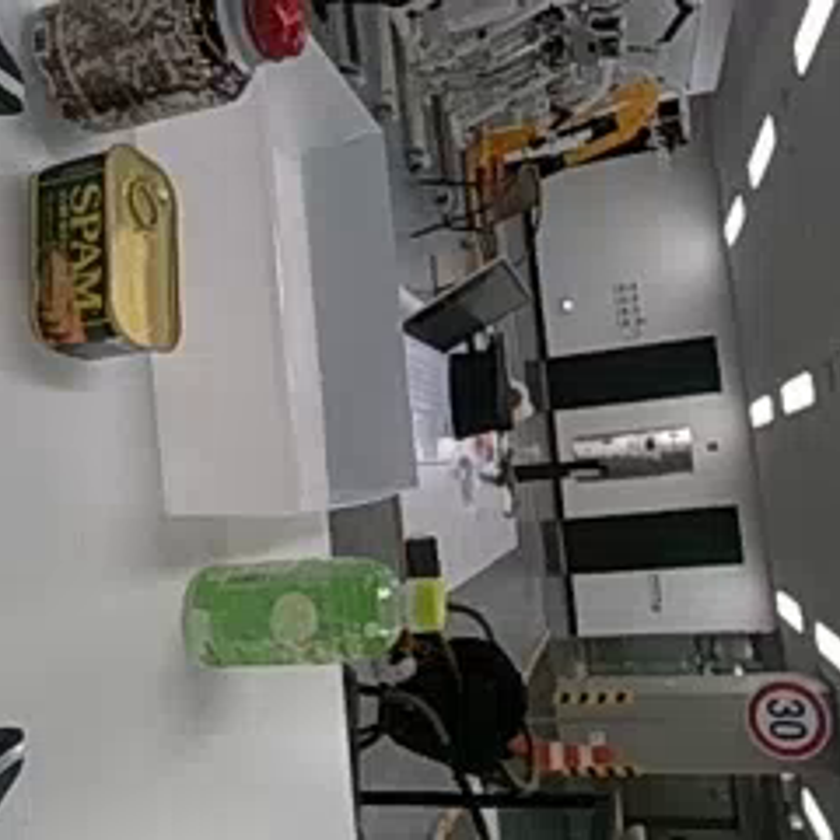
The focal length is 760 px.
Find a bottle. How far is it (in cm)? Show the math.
Position in the image: (295, 610)
Edge pixels: (183, 616), (442, 607)
Apparent size = sqrt((442 - 183)^2 + (616 - 607)^2) = 259 px
Physical size ≈ 15.6 cm
Distance = focal length * physical size / apparent size = 760 * 15.6 / 259 = 45.8 cm
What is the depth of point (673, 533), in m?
7.872
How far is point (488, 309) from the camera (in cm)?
156.7
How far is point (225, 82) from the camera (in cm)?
36.8
